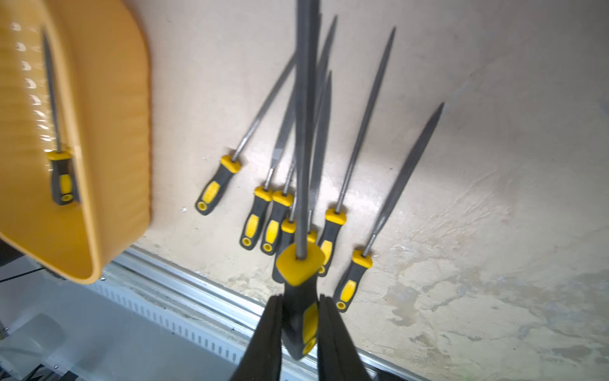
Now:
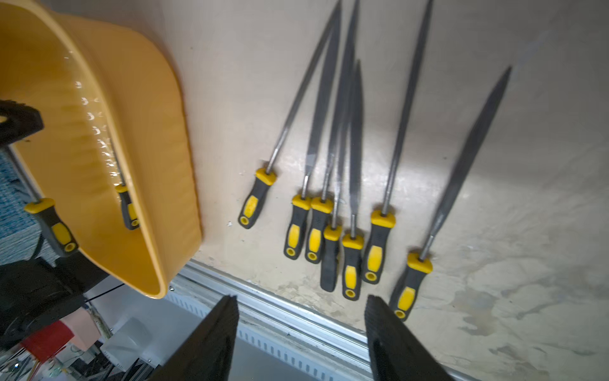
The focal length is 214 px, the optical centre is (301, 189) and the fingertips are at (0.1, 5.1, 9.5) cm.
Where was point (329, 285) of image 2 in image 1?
[280, 277]
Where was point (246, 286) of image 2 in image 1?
[193, 277]
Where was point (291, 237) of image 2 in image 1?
[249, 227]
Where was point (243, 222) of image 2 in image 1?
[201, 207]
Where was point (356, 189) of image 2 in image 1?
[315, 186]
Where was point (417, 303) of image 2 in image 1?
[356, 296]
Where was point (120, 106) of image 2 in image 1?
[77, 59]
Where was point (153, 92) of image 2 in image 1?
[118, 55]
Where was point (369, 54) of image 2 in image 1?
[340, 68]
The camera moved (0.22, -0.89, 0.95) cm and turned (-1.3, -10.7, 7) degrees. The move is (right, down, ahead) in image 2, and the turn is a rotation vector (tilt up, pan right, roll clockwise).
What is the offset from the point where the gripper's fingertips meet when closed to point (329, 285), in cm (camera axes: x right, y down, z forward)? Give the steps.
Match in image 1: (280, 277)
Lens distortion: small
With the camera's turn undone = (280, 277) rotated by (1.3, 10.7, -7) degrees = (331, 271)
Parallax in y = 271 − 285 = -14 px
Pixels from centre = 271 − 189 = 82 px
Depth = (focal length × move down − pixels from centre × move ahead) / parallax = (214 × (-0.89) − 82 × 0.95) / (-14) = (-190.46 − 77.9) / (-14) = -268.36 / (-14) = 19.2 cm
Right of the camera ≈ 2.5 cm
Down from the camera ≈ 8.1 cm
From the fingertips = (right, down, depth) − fingertips = (2.5, 8.1, 19.2) − (0.1, 5.1, 9.5) = (2.4, 3.0, 9.7) cm
Between the fingers? no
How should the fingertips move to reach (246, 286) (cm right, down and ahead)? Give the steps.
Match in image 1: (193, 277)
Lens distortion: small, but non-square pixels can throw off triangulation
Depth by eye ≈ 27.5 cm
Right of the camera ≈ -7.1 cm
Down from the camera ≈ 11.6 cm
From the fingertips = (right, down, depth) − fingertips = (-7.1, 11.6, 27.5) − (0.1, 5.1, 9.5) = (-7.2, 6.5, 18.0) cm
Between the fingers? no
